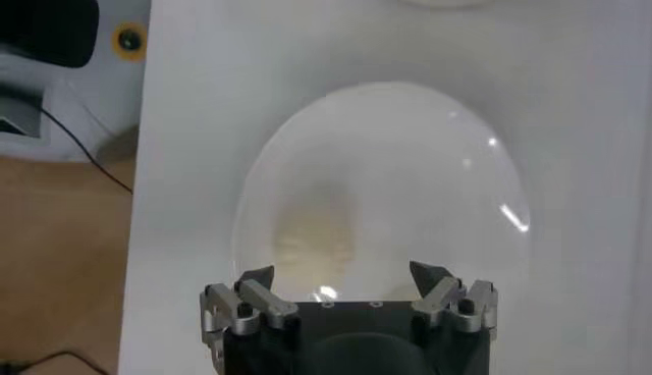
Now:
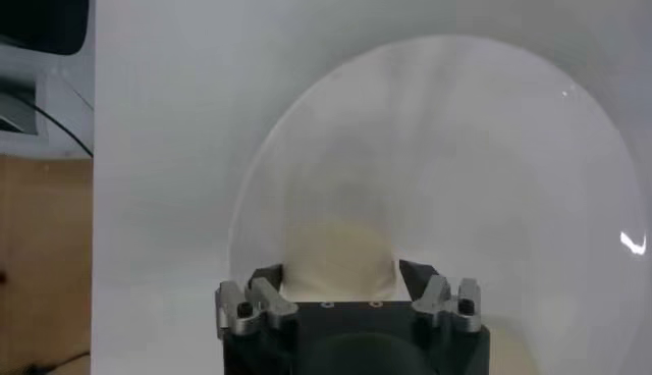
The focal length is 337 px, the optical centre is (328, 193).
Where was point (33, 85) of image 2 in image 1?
[40, 93]
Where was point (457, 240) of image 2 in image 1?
[402, 226]
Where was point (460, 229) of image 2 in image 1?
[404, 218]
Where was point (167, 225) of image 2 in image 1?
[190, 206]
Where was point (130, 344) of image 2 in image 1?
[156, 295]
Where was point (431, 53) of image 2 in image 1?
[383, 93]
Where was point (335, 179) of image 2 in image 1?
[315, 178]
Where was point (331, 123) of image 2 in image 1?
[313, 138]
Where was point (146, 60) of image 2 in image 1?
[182, 87]
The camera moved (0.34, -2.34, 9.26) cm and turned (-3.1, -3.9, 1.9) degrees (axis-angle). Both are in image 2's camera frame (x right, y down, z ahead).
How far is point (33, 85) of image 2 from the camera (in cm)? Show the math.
In image 1: (40, 93)
Lens distortion: small
With the camera's turn undone = (40, 93) rotated by (3.1, 3.9, -1.9) degrees = (70, 88)
Shift in x = 70 - 33 = 37 px
Pixels from centre = 70 - 328 = -258 px
Depth = (focal length * move right - pixels from centre * move ahead) / shift = (337 * 0.34 - (-258) * 9.26) / 37 = (114.58 - (-2389.08)) / 37 = 2503.66 / 37 = 67.7 cm
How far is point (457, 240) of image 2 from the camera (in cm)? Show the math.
In image 1: (402, 226)
Lens distortion: small
With the camera's turn undone = (402, 226) rotated by (3.1, 3.9, -1.9) degrees = (427, 205)
Shift in y = 205 - 240 = -35 px
Pixels from centre = 205 - 193 = 12 px
Depth = (focal length * move down - pixels from centre * move ahead) / shift = (337 * (-2.34) - 12 * 9.26) / (-35) = (-788.58 - 111.12) / (-35) = -899.7 / (-35) = 25.7 cm
